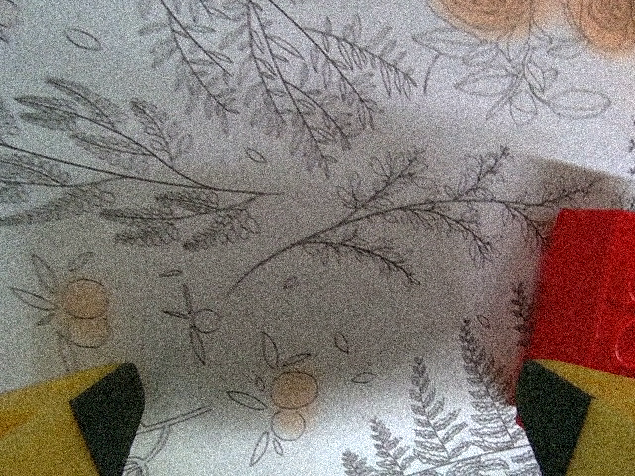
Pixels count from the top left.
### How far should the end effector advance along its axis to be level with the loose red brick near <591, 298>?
0.010 m

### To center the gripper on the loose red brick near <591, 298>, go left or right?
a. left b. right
b

